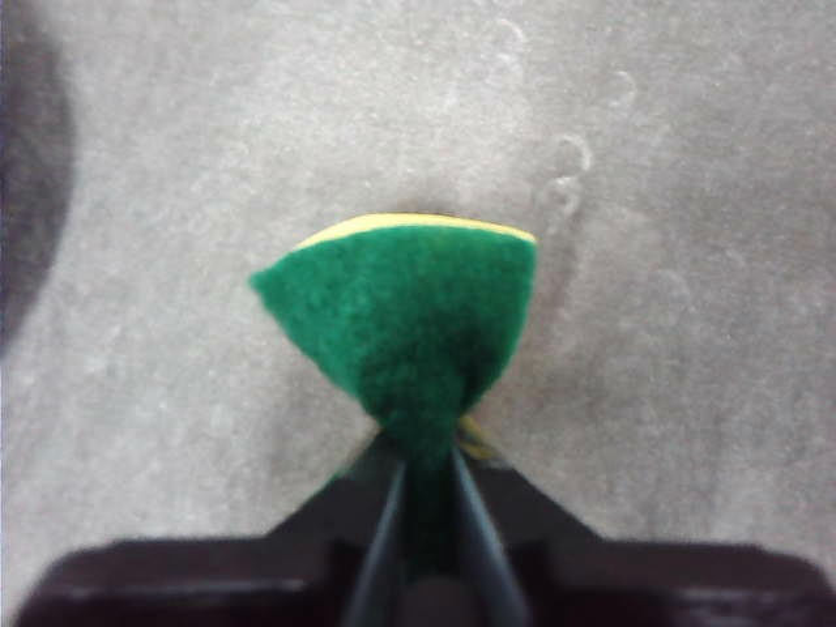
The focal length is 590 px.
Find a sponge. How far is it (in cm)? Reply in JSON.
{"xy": [405, 306], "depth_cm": 11.5}
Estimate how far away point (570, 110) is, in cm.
16.5
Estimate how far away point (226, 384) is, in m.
0.16
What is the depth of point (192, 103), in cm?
17.5
